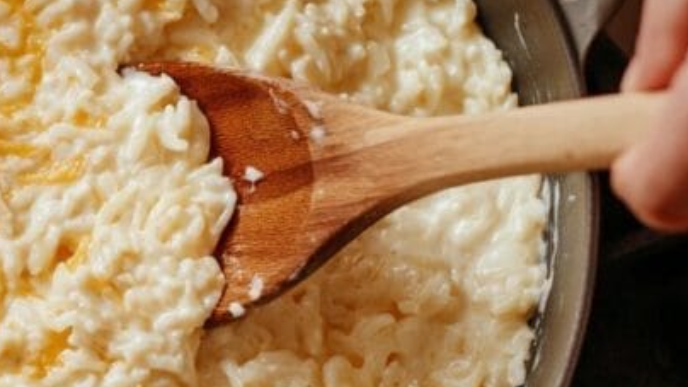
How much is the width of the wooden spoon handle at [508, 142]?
1.7cm.
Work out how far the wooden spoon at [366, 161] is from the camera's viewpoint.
57.1cm.
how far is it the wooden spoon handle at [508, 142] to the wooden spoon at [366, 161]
5.1cm.
